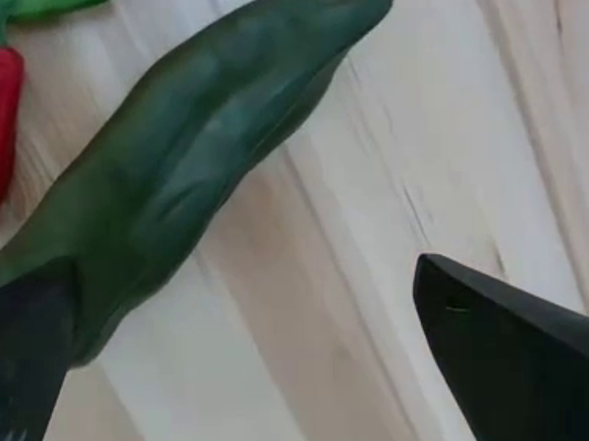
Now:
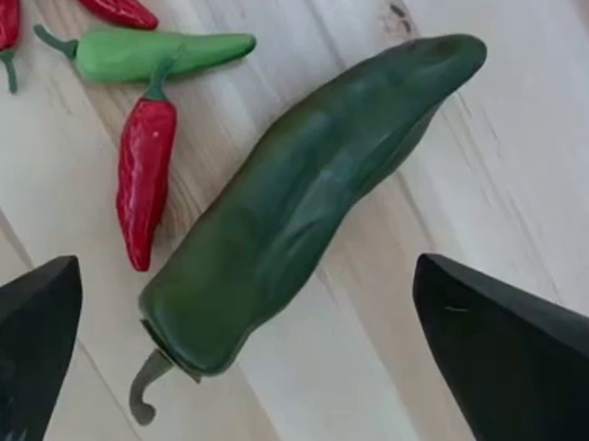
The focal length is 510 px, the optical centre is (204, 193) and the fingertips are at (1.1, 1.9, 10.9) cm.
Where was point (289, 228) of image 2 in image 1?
[168, 189]
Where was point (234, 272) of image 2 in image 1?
[101, 239]
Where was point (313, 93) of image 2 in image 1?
[195, 36]
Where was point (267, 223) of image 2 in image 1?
[141, 183]
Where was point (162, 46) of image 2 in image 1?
out of view
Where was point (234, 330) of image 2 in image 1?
[102, 310]
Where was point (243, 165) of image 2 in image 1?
[112, 116]
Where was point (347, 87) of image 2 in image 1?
[237, 24]
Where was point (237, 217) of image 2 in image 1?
[107, 172]
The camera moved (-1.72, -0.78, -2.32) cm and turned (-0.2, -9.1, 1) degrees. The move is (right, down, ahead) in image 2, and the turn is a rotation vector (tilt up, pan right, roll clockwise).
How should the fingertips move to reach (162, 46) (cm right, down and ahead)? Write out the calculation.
Match in image 1: out of view, so can't triangulate
Depth ≈ 15.4 cm
Right of the camera = (x − centre x) × depth ÷ focal length = (162 − 204) × 15.4 ÷ 510 = -1.3 cm
Down from the camera = (y − centre y) × depth ÷ focal length = (46 − 193) × 15.4 ÷ 510 = -4.4 cm
From the fingertips = (right, down, depth) − fingertips = (-1.3, -4.4, 15.4) − (1.1, 1.9, 10.9) = (-2.4, -6.3, 4.5) cm
If I closed now, would that point be between the fingertips? no
